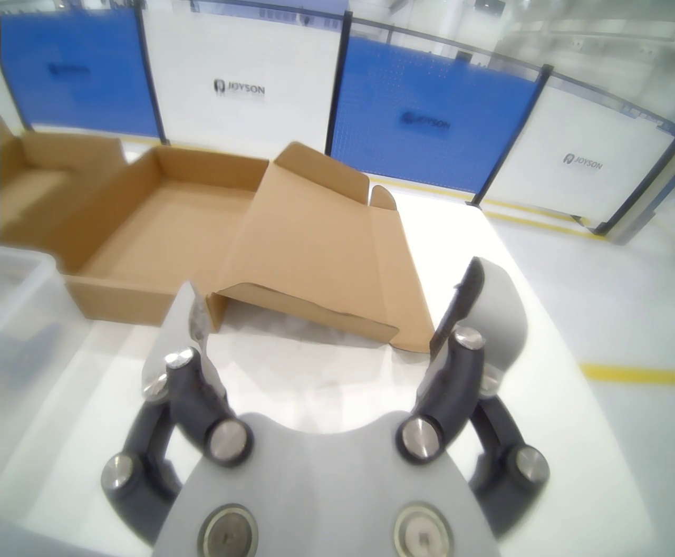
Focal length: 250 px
distance camera to the spot at (533, 83) = 69.7in.
distance camera to the spot at (396, 84) = 72.6in.
distance camera to the spot at (528, 362) = 12.5in.
distance camera to the spot at (81, 464) = 7.4in.
distance camera to the spot at (104, 462) = 7.6in.
distance camera to the spot at (481, 366) = 2.7in.
the spot at (248, 115) observed depth = 82.0in.
